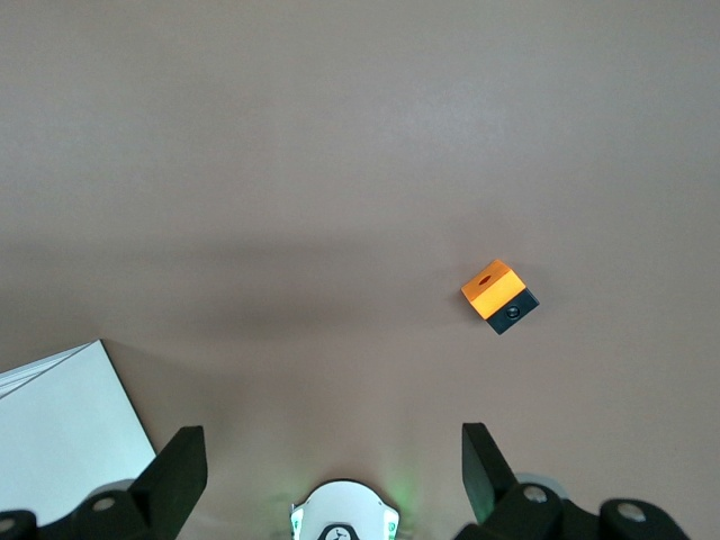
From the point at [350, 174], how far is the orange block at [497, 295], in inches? approx 10.6 in
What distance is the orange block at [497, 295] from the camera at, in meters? The orange block at [497, 295] sits about 0.590 m away.
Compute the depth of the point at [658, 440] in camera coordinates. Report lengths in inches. The depth is 28.1 in.
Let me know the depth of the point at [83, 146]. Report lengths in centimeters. Roughly 63.8 cm from the viewpoint.
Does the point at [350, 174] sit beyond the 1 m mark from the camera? no
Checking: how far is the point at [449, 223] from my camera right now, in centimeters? It's about 64.4 cm away.
